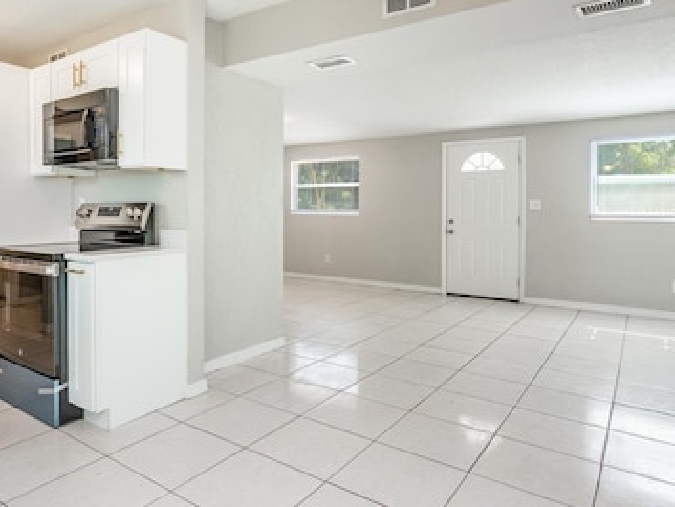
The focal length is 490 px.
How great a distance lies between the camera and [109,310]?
250 cm

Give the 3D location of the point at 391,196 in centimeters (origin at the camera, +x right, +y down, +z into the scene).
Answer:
(75, -90, 754)

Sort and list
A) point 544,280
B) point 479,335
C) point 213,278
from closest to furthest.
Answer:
1. point 213,278
2. point 479,335
3. point 544,280

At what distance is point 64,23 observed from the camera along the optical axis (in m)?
3.15

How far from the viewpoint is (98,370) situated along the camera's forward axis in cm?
247

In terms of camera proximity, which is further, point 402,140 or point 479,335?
point 402,140

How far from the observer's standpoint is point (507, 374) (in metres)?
3.80

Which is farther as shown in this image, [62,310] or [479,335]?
[479,335]

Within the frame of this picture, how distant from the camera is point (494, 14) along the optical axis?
8.21 ft

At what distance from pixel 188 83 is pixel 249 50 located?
57 centimetres

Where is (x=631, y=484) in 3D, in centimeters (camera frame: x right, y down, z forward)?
(123, 97, 238)

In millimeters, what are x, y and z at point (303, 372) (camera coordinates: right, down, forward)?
(-275, 833, 3608)

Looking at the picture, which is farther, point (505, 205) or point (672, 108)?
point (505, 205)

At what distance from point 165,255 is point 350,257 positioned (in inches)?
207

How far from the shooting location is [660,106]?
5450mm

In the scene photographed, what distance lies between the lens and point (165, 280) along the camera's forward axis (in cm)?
281

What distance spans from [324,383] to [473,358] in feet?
4.51

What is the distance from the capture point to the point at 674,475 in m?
2.49

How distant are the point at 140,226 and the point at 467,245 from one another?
505 cm

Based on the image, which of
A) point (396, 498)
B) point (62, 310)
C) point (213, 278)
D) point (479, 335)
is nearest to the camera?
point (396, 498)

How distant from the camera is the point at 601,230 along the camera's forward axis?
6194 millimetres

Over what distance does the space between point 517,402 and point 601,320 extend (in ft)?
10.1

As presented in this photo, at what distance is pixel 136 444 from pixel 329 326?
2835mm
